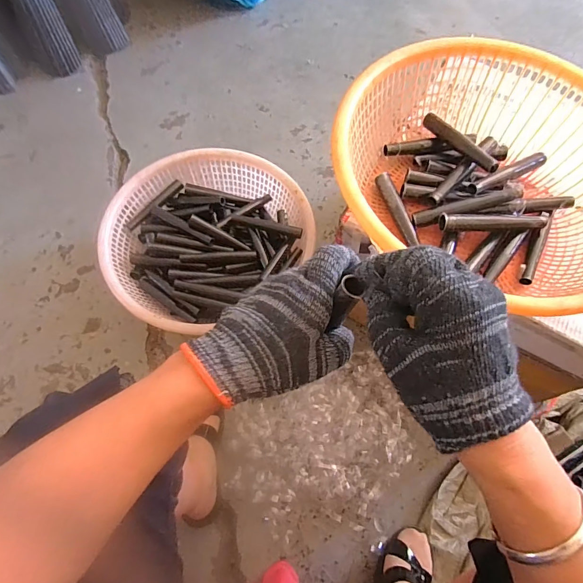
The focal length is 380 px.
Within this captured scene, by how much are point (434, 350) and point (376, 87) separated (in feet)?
1.439

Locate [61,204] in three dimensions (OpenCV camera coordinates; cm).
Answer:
(-52.0, -19.2, 91.0)

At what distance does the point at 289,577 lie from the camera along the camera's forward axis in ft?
1.901

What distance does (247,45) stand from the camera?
1141 millimetres

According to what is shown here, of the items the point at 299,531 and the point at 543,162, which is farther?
the point at 299,531

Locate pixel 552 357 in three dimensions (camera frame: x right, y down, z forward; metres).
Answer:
(0.382, 0.098, 0.517)

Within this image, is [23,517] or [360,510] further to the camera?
[360,510]

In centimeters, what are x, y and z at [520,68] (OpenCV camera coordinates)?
(32.7, -31.4, 53.8)

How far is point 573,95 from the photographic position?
1.706 feet

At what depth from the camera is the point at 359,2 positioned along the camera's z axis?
122.7 centimetres

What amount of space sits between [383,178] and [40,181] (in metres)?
0.795

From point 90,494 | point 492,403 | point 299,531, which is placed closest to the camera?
point 492,403

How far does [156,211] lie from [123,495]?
0.666m

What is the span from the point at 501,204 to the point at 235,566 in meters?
0.721

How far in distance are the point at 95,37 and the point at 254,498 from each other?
1213 millimetres

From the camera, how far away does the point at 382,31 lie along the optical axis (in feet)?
3.938

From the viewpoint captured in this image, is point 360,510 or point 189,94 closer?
point 360,510

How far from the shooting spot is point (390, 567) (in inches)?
22.50

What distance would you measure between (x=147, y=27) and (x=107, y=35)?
0.426 ft

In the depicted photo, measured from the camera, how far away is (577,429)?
636mm

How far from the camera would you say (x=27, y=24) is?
3.394 feet

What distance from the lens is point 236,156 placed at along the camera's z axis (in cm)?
84.2

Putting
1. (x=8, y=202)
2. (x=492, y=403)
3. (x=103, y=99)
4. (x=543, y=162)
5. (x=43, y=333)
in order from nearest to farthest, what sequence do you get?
(x=492, y=403) → (x=543, y=162) → (x=43, y=333) → (x=8, y=202) → (x=103, y=99)
